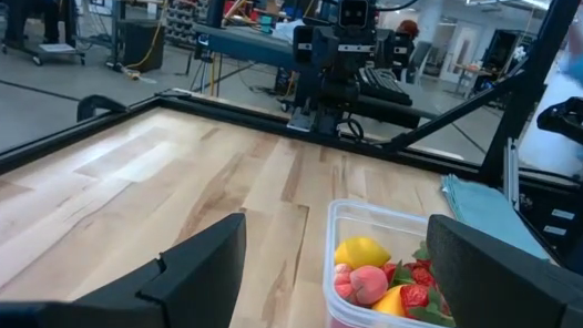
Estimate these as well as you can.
Camera distance of the surface at (x=124, y=131)?

Around 51.0 centimetres

Check: the surface at (x=101, y=167) nearer than 17 centimetres to camera? Reply YES or NO.

NO

Estimate depth: the surface at (x=172, y=239).

Around 33.2 centimetres

Which object, the surface at (x=350, y=253) or the surface at (x=479, y=324), has more distance to the camera?

The surface at (x=350, y=253)

What's the distance from my viewpoint to the surface at (x=151, y=60)?

Around 398.3 centimetres

What depth does the camera see the surface at (x=122, y=61) at?

Around 384.3 centimetres

Tell me how far it is between the surface at (x=479, y=324) and the surface at (x=350, y=253).

Around 26.3 centimetres

